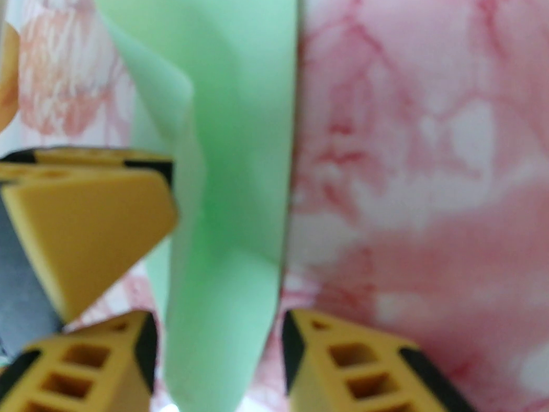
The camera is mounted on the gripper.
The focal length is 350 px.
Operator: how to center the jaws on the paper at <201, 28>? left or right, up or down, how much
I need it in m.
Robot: left by 0.009, then up by 0.072
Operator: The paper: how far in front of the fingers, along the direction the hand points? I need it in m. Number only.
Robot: 0.066
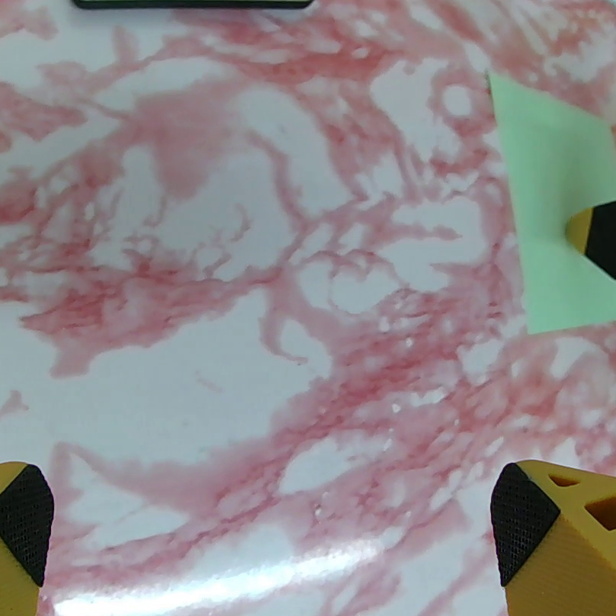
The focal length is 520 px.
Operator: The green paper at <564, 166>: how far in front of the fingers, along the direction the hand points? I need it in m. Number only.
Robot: 0.284
